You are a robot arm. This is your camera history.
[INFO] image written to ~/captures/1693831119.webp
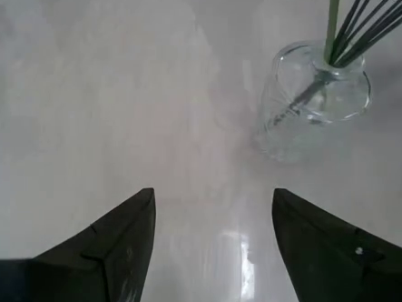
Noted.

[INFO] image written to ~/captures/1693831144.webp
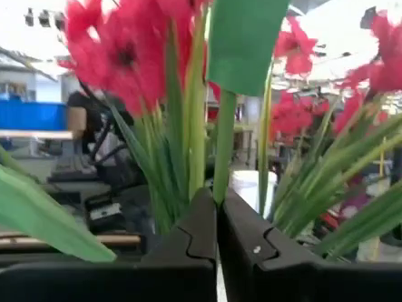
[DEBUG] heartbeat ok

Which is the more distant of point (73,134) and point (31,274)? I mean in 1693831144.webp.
Point (73,134)
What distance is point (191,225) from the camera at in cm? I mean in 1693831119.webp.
22.9 cm
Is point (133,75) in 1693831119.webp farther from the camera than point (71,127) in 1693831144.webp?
No
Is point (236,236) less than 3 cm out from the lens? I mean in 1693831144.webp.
No
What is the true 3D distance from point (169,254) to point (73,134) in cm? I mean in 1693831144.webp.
218.7 cm
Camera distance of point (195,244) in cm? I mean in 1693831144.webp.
6.5 cm
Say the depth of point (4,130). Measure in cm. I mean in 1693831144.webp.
186.0 cm
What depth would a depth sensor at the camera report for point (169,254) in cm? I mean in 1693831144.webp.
6.0 cm
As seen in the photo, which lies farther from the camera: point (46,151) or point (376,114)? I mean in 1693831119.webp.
Point (376,114)
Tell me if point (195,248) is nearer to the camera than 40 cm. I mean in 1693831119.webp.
Yes
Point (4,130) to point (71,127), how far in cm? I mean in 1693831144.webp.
42.2 cm
